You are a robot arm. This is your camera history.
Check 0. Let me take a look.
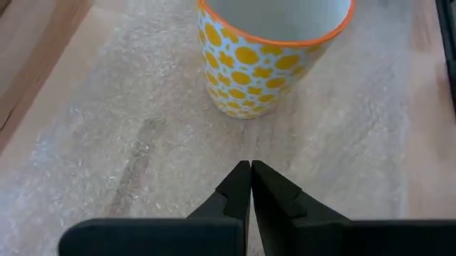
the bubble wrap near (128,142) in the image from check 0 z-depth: 7.5 inches.
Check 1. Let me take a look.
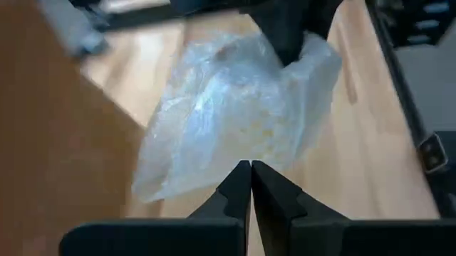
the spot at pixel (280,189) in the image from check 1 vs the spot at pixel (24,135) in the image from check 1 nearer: The spot at pixel (280,189) in the image from check 1.
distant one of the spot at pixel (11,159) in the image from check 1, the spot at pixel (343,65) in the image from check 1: The spot at pixel (343,65) in the image from check 1.
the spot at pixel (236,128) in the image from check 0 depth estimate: 8.1 inches.
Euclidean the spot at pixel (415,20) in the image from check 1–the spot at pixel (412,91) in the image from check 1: 9.9 inches.
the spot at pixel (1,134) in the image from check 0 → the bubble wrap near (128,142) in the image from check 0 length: 3.9 inches.
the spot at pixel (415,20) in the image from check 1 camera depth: 21.0 inches.
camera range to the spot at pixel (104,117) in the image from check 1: 13.6 inches.
